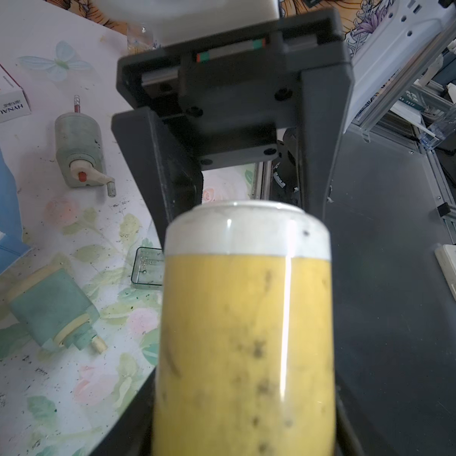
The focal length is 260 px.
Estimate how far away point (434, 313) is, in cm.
52.3
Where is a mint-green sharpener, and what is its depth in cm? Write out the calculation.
Location: (57, 312)
Endpoints: (27, 277), (84, 347)
Size in the image = sqrt((84 - 27)**2 + (347 - 277)**2) = 90 px
Actual size ~ 8.8 cm
Distance = focal length * actual size / size in the image = 260 * 8.8 / 90 = 25.4 cm
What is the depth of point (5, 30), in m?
0.495
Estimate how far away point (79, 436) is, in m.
0.278
